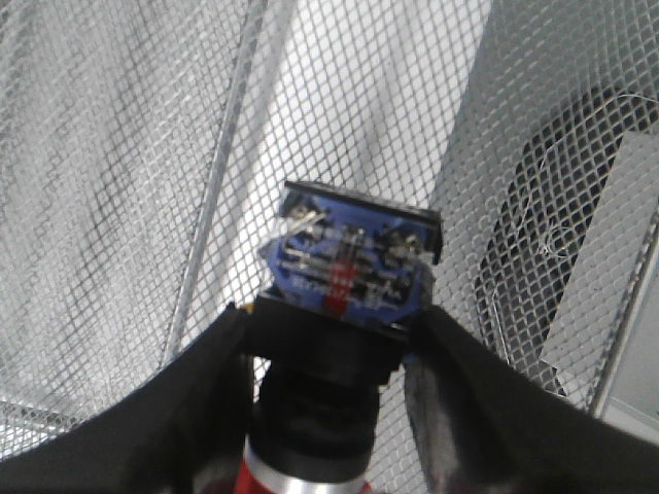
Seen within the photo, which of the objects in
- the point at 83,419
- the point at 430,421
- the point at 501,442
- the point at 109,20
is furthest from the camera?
the point at 83,419

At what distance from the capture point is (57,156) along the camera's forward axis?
24.1 cm

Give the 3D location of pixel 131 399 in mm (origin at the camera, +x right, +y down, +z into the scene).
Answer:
(-30, 27, 77)

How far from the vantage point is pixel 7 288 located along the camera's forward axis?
0.255 metres

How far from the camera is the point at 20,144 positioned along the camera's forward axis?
0.239 m

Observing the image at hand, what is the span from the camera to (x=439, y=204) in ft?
0.785

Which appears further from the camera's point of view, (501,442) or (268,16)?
(268,16)

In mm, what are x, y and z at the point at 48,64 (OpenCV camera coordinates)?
(-128, -73, 232)

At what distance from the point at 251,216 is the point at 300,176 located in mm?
31

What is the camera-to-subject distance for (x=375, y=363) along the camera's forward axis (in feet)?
0.345

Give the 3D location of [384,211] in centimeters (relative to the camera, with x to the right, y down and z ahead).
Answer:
(1.2, -0.3, 10.9)

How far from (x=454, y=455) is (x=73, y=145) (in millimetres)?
223

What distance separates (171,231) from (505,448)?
20.8 cm

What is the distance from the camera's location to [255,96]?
0.238m

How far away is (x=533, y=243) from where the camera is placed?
0.854ft

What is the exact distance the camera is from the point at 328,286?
0.355ft

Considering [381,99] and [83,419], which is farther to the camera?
[83,419]

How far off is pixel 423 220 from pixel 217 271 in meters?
0.164

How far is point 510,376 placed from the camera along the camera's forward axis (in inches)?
3.28

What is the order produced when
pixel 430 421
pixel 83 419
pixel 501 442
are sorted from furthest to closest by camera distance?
pixel 83 419, pixel 430 421, pixel 501 442

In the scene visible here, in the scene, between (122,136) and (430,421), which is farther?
(122,136)

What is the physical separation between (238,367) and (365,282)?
0.102 ft

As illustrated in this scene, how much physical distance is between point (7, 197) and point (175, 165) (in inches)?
3.26
